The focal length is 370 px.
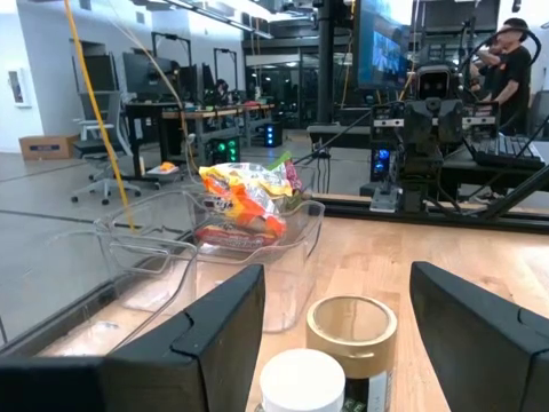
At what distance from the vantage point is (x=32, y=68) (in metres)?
5.537

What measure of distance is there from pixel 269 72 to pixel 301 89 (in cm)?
49.5

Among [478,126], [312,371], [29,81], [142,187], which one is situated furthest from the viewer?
[29,81]

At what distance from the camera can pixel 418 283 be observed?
97 millimetres

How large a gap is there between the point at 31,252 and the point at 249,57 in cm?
349.9

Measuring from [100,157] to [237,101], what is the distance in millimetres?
2111

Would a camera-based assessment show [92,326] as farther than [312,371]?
Yes

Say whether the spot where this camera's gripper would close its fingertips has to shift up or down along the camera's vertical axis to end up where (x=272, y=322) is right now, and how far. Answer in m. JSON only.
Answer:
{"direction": "down", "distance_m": 0.111}

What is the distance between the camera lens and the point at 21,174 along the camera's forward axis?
511.8 centimetres

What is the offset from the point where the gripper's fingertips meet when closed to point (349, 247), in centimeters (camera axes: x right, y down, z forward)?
(10.9, 5.0, 50.7)

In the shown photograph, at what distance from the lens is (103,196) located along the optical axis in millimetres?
4098

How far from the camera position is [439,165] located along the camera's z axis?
0.682 meters

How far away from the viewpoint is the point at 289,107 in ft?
16.460

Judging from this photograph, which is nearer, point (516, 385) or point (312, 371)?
point (516, 385)

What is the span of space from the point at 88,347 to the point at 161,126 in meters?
4.080

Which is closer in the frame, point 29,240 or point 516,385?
point 516,385

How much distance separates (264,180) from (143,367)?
0.588 metres

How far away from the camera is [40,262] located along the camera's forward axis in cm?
265.1

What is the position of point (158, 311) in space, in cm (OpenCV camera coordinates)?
(-12.5, 11.5, 40.8)

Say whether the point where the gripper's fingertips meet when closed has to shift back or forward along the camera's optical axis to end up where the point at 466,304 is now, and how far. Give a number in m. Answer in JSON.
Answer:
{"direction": "back", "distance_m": 0.035}

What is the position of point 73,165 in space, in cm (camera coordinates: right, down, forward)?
(-287.5, -58.3, 551.9)

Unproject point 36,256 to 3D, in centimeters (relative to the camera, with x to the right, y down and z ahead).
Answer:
(-170.2, 36.6, 275.5)

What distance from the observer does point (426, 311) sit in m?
0.091

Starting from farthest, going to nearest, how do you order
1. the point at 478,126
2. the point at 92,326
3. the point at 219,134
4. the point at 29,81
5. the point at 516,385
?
the point at 29,81 > the point at 219,134 > the point at 478,126 > the point at 92,326 > the point at 516,385

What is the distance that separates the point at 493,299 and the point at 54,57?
273.17 inches

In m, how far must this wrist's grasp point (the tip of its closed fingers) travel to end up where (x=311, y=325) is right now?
0.128

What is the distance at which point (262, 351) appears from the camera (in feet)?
1.223
